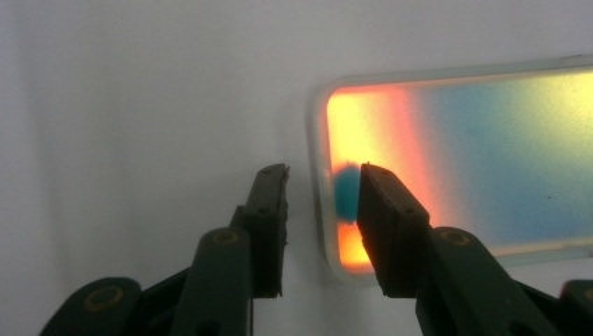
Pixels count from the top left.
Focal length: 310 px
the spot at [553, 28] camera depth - 12 cm
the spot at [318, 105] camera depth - 12 cm
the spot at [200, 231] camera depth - 12 cm
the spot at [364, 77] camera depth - 12 cm
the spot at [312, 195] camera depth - 12 cm
